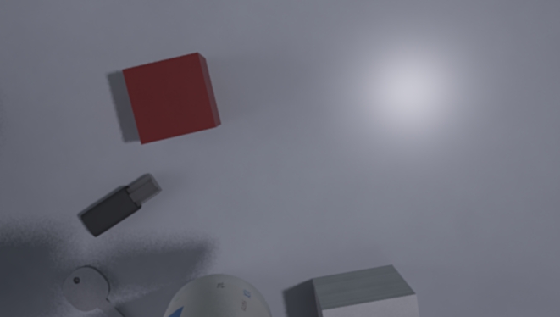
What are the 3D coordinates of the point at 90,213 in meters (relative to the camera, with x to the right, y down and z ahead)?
(-0.104, 0.030, 0.288)

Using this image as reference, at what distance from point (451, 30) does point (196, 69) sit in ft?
0.481

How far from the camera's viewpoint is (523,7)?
0.977 feet

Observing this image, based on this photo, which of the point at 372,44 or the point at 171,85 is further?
the point at 372,44

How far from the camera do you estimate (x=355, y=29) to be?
0.295 meters

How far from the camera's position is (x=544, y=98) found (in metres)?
0.304

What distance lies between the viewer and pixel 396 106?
30.1cm

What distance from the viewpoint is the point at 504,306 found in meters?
0.317

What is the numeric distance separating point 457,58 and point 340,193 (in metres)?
0.102

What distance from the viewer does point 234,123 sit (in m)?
0.298

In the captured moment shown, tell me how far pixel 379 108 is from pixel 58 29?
0.608 feet

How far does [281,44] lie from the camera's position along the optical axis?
0.294 m

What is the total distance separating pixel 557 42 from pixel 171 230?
0.246 metres

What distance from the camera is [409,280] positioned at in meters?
0.313

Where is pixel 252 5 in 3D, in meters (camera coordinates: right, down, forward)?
(-0.016, -0.085, 0.291)
